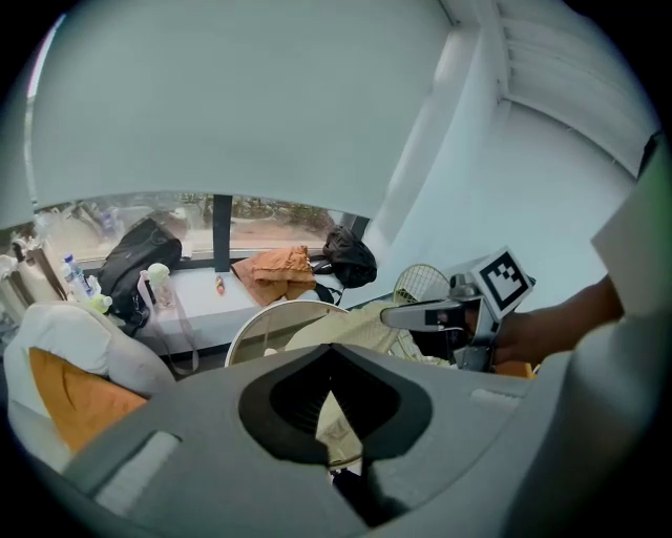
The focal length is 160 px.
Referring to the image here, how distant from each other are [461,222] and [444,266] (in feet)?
1.723

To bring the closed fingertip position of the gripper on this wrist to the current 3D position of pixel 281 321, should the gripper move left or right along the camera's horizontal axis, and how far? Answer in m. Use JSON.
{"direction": "left", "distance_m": 0.238}

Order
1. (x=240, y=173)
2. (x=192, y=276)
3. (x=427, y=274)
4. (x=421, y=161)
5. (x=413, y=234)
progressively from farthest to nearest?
1. (x=427, y=274)
2. (x=413, y=234)
3. (x=421, y=161)
4. (x=192, y=276)
5. (x=240, y=173)

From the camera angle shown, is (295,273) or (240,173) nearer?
(240,173)

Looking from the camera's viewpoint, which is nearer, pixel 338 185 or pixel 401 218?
pixel 338 185

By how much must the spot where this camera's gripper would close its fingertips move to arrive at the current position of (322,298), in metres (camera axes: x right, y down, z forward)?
(-0.063, 0.123, 0.748)

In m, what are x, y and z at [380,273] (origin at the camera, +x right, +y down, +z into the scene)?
(0.369, 0.053, 1.194)

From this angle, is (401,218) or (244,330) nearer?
(244,330)

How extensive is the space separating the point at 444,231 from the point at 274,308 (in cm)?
184.1

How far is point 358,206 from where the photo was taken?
91.7cm

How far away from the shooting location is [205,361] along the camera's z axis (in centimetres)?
64.5

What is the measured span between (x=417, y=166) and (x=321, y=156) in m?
0.615

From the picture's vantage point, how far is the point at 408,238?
110.5 centimetres

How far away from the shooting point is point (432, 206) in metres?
1.028

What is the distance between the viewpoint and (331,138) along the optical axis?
57.1cm

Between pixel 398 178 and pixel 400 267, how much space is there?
77.4 cm

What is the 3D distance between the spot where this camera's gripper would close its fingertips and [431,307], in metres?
0.132

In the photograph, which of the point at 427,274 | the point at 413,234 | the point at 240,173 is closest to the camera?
the point at 240,173

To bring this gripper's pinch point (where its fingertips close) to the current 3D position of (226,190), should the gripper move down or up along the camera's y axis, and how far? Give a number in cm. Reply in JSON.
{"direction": "up", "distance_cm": 33.2}

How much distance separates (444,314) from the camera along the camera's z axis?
0.166 metres

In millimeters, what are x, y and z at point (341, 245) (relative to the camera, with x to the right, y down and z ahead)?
(49, -118, 861)

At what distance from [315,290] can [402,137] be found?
106.8 centimetres

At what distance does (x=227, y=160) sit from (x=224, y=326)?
67.2 centimetres

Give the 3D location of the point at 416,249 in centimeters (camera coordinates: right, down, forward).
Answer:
(76.8, -15.9, 135.6)

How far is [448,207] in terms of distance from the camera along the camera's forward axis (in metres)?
1.247

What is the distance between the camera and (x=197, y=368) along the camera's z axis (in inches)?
23.61

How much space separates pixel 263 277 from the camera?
688 millimetres
